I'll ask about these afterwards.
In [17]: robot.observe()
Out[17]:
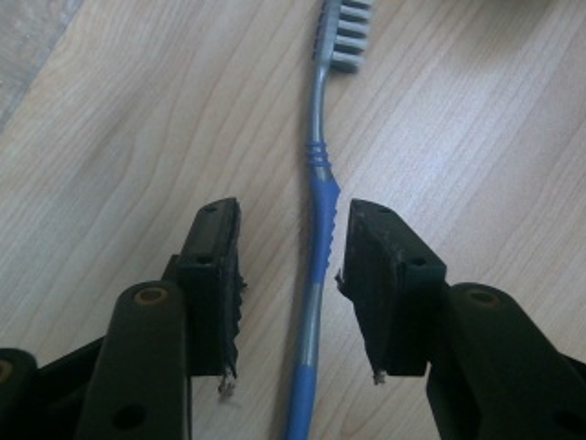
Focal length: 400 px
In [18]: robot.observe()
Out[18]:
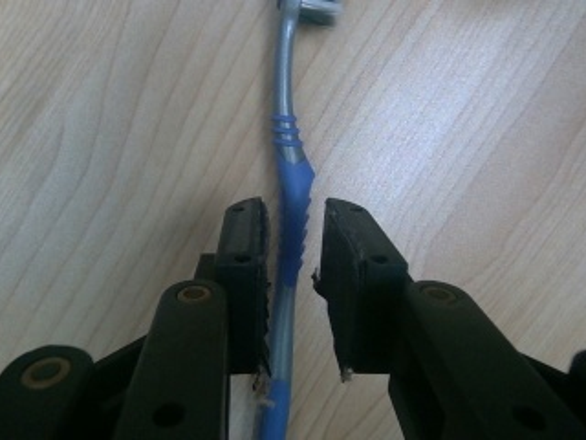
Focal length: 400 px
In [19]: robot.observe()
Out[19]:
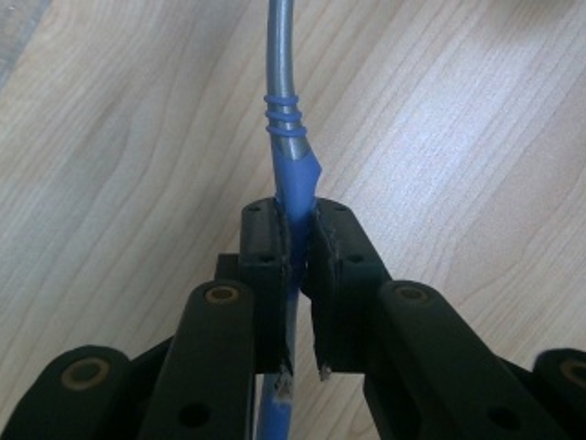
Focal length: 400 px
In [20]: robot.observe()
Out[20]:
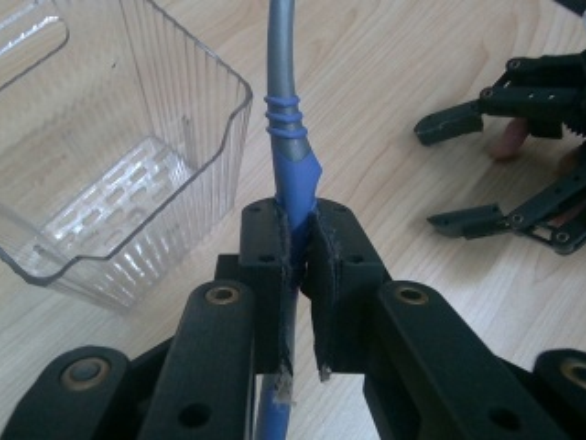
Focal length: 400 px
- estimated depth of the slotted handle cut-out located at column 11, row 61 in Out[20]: 6.0 inches
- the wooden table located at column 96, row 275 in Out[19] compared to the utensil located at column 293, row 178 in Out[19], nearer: the utensil
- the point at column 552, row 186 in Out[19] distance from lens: 5.8 inches
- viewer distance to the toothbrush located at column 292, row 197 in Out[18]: 4.2 inches
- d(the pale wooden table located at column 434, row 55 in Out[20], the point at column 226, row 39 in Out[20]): 6.5 inches
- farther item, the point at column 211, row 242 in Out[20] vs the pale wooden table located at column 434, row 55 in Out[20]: the pale wooden table located at column 434, row 55 in Out[20]
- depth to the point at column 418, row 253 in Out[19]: 5.7 inches
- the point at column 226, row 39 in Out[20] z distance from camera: 11.8 inches
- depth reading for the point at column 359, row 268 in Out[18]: 3.0 inches
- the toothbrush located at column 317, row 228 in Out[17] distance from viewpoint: 5.5 inches
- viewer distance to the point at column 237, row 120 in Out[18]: 4.7 inches
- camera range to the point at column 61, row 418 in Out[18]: 1.9 inches
